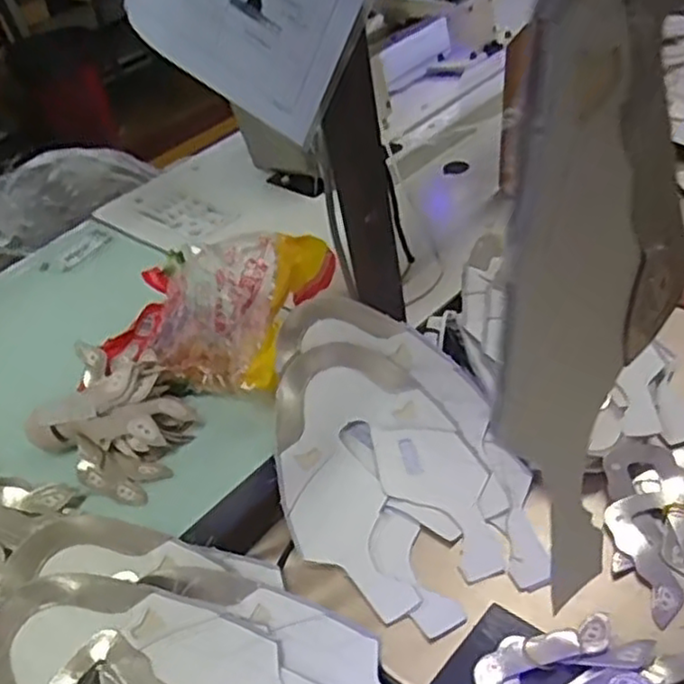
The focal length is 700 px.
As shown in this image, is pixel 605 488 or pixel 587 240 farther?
pixel 605 488

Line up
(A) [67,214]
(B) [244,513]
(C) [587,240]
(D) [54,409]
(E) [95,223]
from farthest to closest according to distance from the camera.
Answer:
(A) [67,214] > (E) [95,223] > (D) [54,409] > (B) [244,513] > (C) [587,240]

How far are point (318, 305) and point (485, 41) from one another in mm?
743

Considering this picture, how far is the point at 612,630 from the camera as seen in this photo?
45.2cm

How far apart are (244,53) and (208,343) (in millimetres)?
278

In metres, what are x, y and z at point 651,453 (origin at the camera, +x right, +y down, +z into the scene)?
(0.262, 0.095, 0.561)

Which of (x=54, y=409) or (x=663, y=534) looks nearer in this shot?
(x=663, y=534)

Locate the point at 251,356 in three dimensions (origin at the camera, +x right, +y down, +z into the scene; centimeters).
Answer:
(-7.9, 1.9, 64.4)

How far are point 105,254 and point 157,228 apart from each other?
0.073m

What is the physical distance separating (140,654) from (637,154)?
45.3 centimetres

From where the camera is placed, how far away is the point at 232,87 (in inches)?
20.65

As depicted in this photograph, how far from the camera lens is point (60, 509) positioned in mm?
598

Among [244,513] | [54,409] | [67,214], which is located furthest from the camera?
[67,214]

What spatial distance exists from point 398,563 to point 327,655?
0.306 feet

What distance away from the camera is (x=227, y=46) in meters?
0.509

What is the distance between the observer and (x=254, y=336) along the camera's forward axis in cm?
65.2

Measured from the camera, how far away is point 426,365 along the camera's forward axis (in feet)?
2.005

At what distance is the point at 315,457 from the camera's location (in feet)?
1.983

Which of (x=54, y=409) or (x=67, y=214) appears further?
(x=67, y=214)

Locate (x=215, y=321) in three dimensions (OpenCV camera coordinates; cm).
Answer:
(-12.1, -1.2, 71.3)

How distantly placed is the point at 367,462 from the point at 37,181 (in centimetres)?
83.6

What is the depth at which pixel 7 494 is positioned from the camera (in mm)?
600

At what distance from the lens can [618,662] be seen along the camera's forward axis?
1.358 ft
